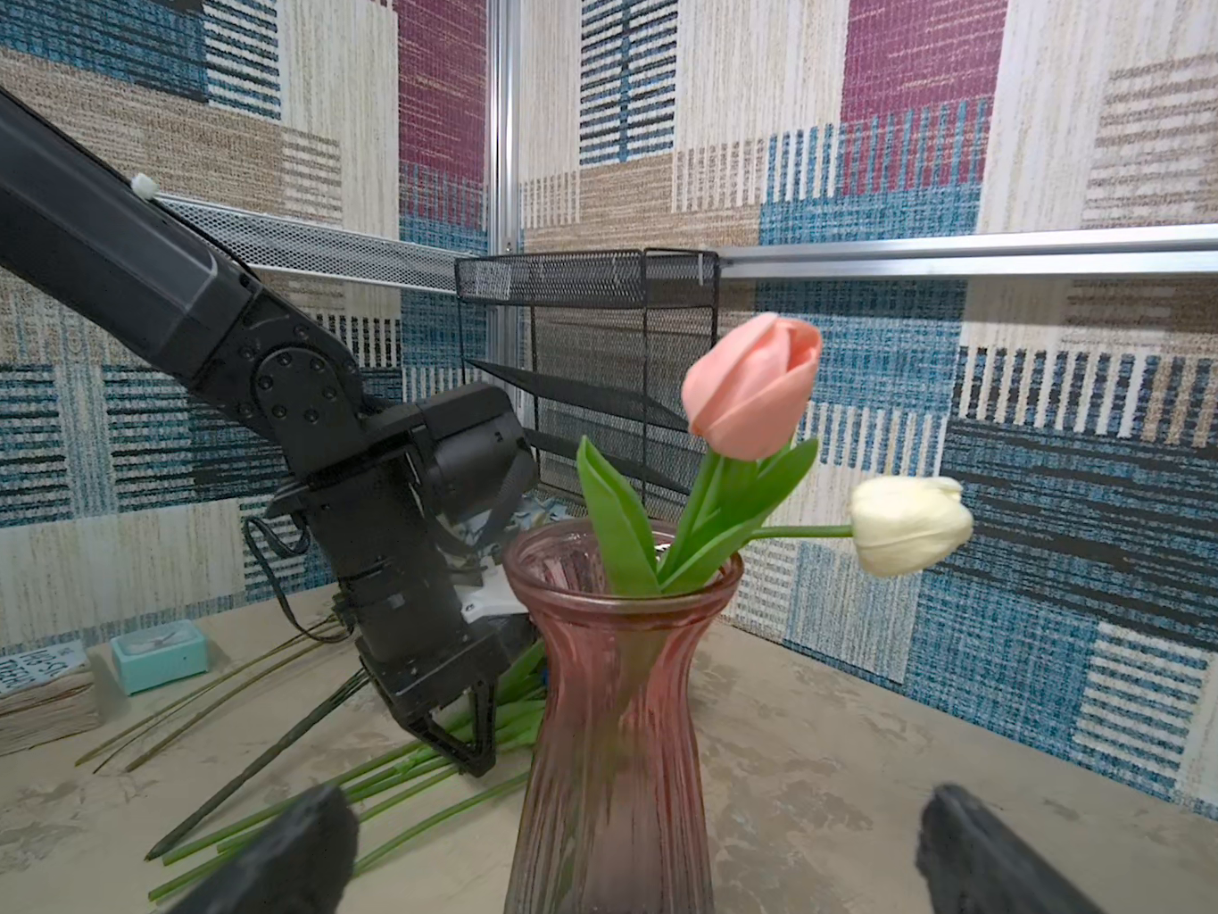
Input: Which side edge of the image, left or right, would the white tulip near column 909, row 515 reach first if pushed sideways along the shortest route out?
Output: Right
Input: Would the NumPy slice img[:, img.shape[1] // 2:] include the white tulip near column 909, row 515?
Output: Yes
